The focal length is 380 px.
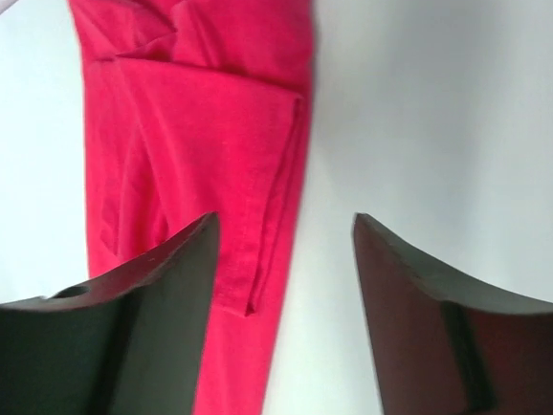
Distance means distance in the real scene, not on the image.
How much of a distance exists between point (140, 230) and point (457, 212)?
0.230 metres

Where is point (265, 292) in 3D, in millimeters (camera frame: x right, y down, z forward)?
(-8, 57, 251)

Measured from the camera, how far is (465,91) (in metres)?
0.180

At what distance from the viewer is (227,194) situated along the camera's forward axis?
0.232 m

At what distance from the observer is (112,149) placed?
0.308 meters

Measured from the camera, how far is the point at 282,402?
27.1cm

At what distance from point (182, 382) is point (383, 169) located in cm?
15.4

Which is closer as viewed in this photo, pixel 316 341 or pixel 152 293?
pixel 152 293

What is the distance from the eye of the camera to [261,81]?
0.203 metres

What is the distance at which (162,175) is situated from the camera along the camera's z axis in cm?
25.0

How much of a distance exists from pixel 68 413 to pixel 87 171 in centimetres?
33.1

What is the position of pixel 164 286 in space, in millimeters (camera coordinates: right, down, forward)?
(-25, 18, 83)

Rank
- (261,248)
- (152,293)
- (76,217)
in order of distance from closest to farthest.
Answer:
1. (152,293)
2. (261,248)
3. (76,217)

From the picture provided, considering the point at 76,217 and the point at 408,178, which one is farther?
the point at 76,217

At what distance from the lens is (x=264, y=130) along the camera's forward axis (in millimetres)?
211

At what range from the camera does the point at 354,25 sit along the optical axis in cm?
20.1

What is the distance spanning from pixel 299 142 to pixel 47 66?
29.3 cm

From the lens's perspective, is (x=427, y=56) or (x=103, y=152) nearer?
(x=427, y=56)

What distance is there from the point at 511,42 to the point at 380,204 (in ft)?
0.330

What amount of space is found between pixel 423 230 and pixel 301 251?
0.256 feet

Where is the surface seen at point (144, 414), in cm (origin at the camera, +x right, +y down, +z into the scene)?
(-2.7, 4.2, 7.5)

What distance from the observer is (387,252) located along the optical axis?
4.02 inches

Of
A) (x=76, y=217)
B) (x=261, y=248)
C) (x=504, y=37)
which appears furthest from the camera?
(x=76, y=217)
